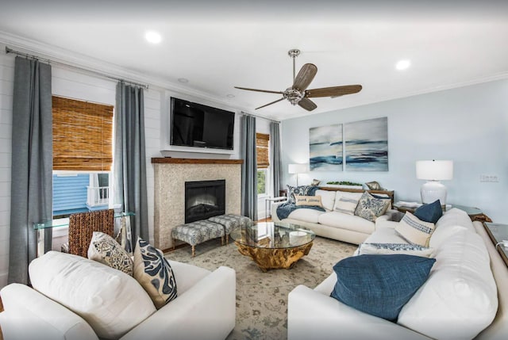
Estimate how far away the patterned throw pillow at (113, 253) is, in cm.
126.4
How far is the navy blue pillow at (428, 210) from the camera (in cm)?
236.5
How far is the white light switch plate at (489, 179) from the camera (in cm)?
324.4
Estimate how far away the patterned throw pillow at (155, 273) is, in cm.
116.6
